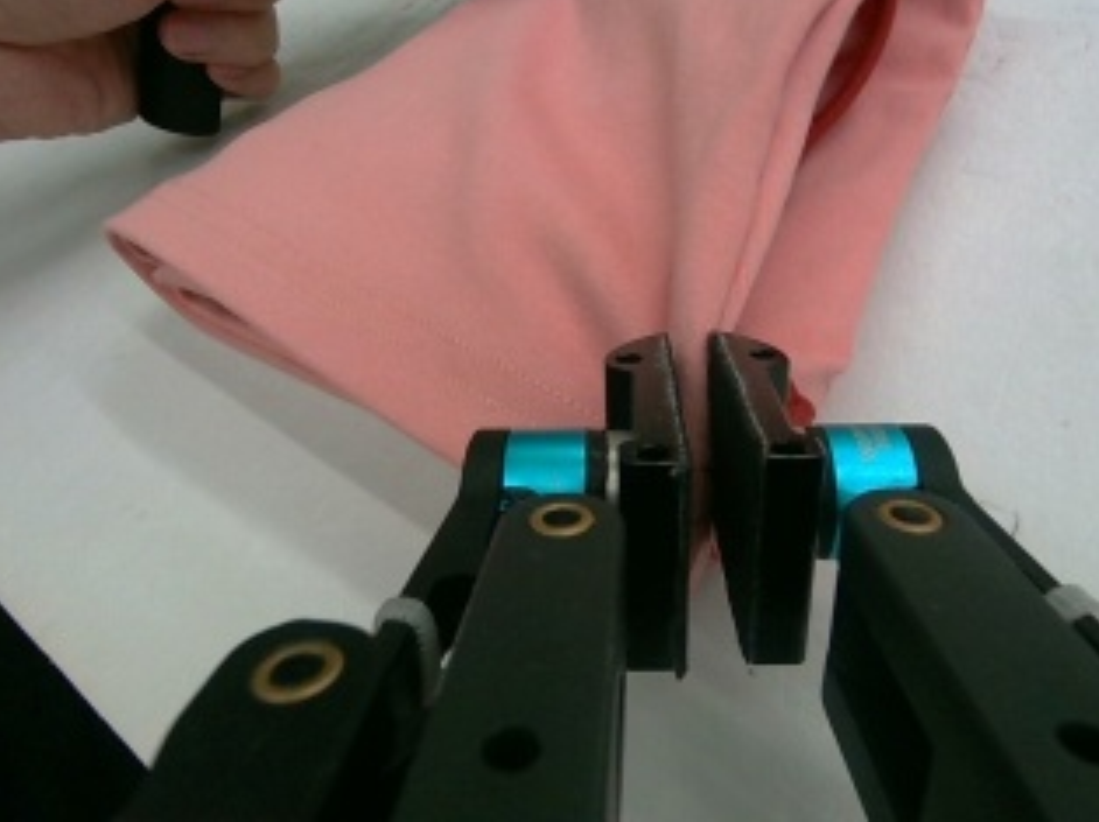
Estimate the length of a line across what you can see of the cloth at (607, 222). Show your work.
True span ≈ 17.8 cm
Edge pixels: (113, 222), (890, 222)
Apparent span = 890 - 113 = 777 px
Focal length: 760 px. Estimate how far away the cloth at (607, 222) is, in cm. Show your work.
Depth = focal length × true span / apparent span = 760 × 17.8 / 777 = 17.4 cm
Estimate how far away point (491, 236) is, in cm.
16.3
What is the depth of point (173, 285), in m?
0.182
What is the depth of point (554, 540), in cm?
6.8
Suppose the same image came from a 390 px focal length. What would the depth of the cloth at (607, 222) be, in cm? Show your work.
Depth = focal length × true span / apparent span = 390 × 17.8 / 777 = 8.9 cm
